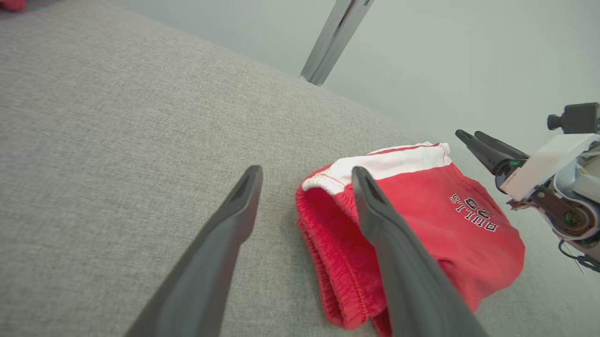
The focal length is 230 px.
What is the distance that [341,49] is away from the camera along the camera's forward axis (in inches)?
24.12

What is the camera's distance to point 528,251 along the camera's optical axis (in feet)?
1.066

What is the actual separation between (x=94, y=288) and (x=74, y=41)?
0.722ft

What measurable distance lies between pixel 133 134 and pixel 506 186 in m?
0.366

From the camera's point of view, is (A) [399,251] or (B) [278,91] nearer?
(A) [399,251]

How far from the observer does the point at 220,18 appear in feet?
1.786

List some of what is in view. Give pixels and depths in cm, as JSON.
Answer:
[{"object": "elastic waistband", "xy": [324, 220], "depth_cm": 14.8}]

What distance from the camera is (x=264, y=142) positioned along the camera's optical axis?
215 mm

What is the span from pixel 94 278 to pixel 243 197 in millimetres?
96

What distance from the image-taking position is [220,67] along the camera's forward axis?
271 mm

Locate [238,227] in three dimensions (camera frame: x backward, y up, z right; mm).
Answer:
(-75, -22, -21)

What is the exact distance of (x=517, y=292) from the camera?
0.815 feet

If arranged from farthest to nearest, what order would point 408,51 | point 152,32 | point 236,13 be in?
point 408,51 > point 236,13 > point 152,32

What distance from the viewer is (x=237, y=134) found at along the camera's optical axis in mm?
205

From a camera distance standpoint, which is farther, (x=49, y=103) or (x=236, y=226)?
(x=49, y=103)

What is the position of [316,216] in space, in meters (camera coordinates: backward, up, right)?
(-0.148, -0.037, 0.010)

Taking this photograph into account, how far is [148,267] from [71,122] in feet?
0.375

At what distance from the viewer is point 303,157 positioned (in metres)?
0.225
